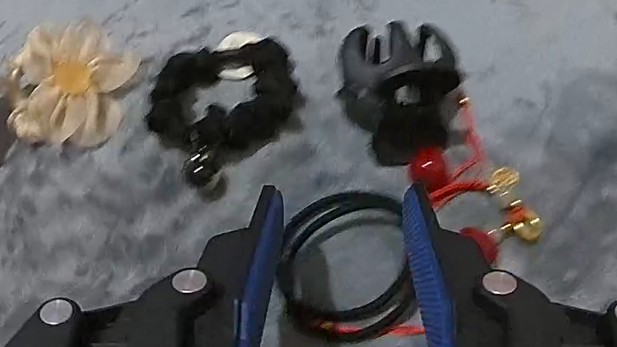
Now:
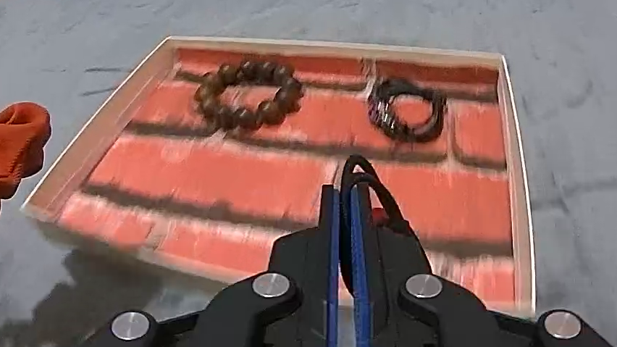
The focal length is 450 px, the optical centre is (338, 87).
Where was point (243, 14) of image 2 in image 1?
out of view
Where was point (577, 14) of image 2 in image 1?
out of view
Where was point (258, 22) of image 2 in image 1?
out of view
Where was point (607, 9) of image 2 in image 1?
out of view
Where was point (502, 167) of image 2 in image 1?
out of view
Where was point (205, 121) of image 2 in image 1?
out of view
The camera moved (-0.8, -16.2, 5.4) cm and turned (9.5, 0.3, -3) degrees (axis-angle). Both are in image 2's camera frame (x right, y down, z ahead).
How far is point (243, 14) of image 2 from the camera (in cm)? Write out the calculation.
In image 1: out of view, so can't triangulate
Depth by eye ≈ 54.0 cm
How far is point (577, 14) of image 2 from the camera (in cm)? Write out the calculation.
In image 1: out of view, so can't triangulate
Depth by eye ≈ 49.5 cm
